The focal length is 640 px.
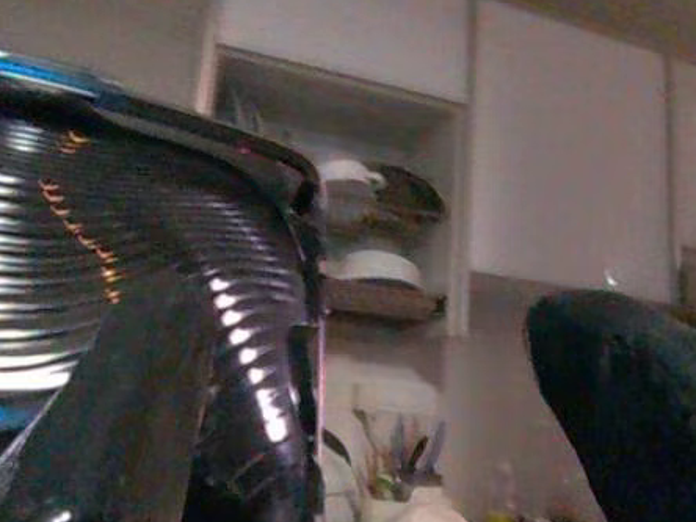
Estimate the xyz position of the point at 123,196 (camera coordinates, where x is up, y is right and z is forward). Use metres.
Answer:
(0.044, -0.154, 0.431)

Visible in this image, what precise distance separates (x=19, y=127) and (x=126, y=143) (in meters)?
0.07

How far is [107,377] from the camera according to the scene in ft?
0.23

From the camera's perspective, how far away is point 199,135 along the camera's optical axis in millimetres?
483

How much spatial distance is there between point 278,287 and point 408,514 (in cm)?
64.5

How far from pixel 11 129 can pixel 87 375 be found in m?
0.42

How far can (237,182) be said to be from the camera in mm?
486

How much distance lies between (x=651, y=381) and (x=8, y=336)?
1.237 ft

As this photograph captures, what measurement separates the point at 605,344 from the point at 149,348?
57 mm

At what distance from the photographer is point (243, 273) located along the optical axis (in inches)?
17.44

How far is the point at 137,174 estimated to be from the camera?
17.51 inches

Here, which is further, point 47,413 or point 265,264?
point 265,264

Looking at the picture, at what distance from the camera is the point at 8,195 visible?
40.4cm

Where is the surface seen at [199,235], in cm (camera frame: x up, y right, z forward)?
(1.8, -10.4, 44.3)

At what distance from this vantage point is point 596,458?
0.08 metres

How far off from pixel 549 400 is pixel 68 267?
0.36 meters

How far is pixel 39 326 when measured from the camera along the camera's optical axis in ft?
1.23

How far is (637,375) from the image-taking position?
7.6cm

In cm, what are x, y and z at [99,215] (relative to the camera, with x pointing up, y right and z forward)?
(3.0, -16.6, 41.8)
